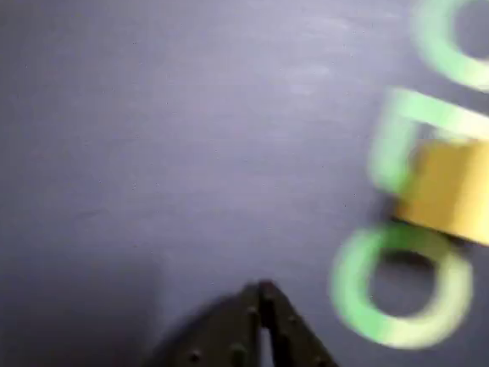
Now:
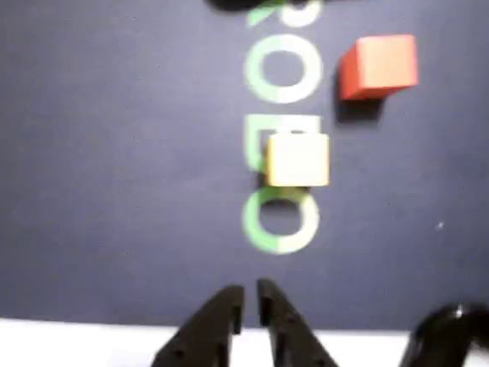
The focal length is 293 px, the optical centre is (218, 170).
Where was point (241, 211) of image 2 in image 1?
[340, 256]
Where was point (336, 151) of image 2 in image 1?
out of view
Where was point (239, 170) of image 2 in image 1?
[359, 185]
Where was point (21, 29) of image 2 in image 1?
out of view
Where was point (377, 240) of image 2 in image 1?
out of view
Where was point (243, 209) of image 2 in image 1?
[344, 254]
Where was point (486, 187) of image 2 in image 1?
out of view
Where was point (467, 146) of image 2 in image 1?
out of view
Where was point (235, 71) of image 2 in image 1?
[402, 9]
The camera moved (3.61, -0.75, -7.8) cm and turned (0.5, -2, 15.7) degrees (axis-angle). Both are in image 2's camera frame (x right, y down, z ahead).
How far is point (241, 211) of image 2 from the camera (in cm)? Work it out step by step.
In image 1: (340, 256)
Lens distortion: small
With the camera's turn undone = (340, 256) rotated by (-0.5, 2, -15.7) degrees = (372, 222)
Shift in x = 372 − 241 = 131 px
Pixels from centre = 372 − 218 = 154 px
Depth = (focal length × move right − pixels from centre × move ahead) / shift = (293 × 3.61 − 154 × (-7.8)) / 131 = (1057.73 − (-1201.2)) / 131 = 2258.93 / 131 = 17.2 cm
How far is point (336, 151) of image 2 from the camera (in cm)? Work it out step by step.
In image 1: out of view, so can't triangulate
Depth by eye ≈ 17.0 cm
